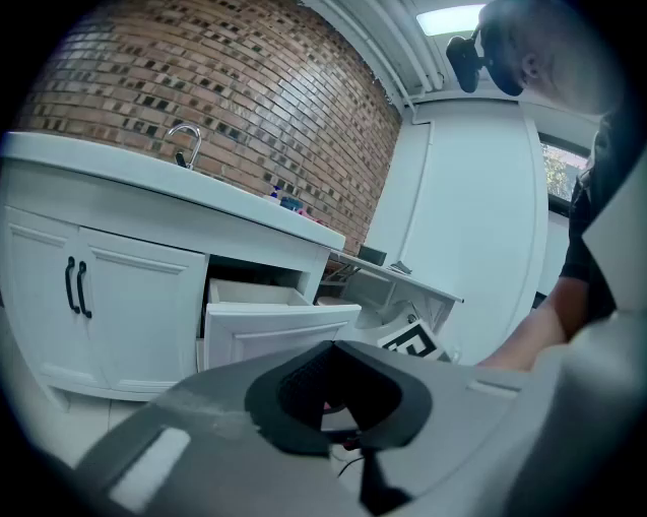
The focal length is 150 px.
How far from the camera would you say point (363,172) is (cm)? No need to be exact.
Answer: 113
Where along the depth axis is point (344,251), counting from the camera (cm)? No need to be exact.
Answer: 126
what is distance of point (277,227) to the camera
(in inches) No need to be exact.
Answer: 13
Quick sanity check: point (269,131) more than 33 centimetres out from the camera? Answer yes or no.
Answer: Yes.
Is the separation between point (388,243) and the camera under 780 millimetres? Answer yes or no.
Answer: No.
